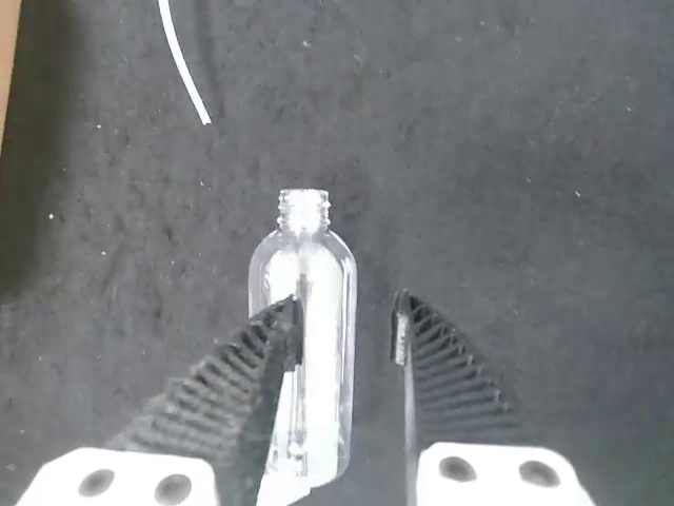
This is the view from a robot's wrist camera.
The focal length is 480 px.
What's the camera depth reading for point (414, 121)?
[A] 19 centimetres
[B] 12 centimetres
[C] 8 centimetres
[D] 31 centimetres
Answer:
A
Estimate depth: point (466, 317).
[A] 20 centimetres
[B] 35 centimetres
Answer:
A
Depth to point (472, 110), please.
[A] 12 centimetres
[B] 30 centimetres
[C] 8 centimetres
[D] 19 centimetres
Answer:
D
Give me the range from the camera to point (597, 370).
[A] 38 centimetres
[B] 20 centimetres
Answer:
B
